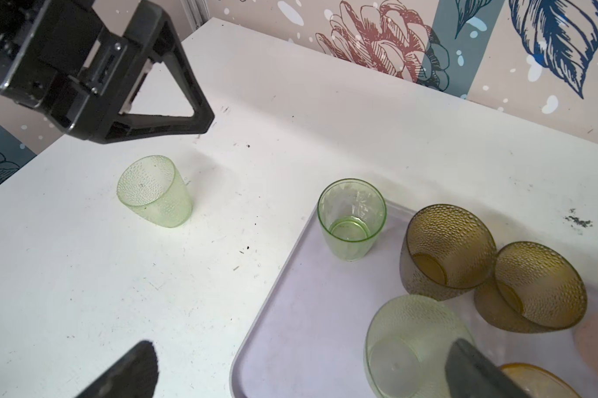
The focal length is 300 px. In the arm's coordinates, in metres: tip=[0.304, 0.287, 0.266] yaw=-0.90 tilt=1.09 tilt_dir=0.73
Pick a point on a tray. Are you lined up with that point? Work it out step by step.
Tray: at (299, 385)
Spot straight below the gripper: (326, 390)
Error right in the image ≈ -0.027 m
Error up in the image ≈ 0.005 m
Image right, in the arm's axes = (cos(yaw), sin(yaw)) = (cos(-0.90), sin(-0.90)) = (0.622, -0.783)
Image up, in the arm's axes = (-sin(yaw), cos(yaw)) = (0.783, 0.622)
Move = error right · image right + error up · image up = -0.027 · (0.622, -0.783) + 0.005 · (0.783, 0.622) = (-0.013, 0.024) m
Target = tip + move = (0.304, 0.287) + (-0.013, 0.024) = (0.291, 0.311) m
Distance to move = √((-0.013)² + 0.024²) = 0.027 m
Lined up (within 0.02 m)? 0.027 ≥ 0.02, so no
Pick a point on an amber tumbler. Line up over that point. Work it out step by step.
Amber tumbler: at (448, 251)
Spot straight below the gripper: (326, 390)
Error right in the image ≈ 0.142 m
Error up in the image ≈ 0.120 m
Image right, in the arm's axes = (cos(yaw), sin(yaw)) = (cos(-0.90), sin(-0.90)) = (0.622, -0.783)
Image up, in the arm's axes = (-sin(yaw), cos(yaw)) = (0.783, 0.622)
Move = error right · image right + error up · image up = 0.142 · (0.622, -0.783) + 0.120 · (0.783, 0.622) = (0.182, -0.037) m
Target = tip + move = (0.304, 0.287) + (0.182, -0.037) = (0.486, 0.250) m
Distance to move = √(0.182² + (-0.037)²) = 0.186 m
Lined up before moving (within 0.02 m)? 0.186 ≥ 0.02, so no
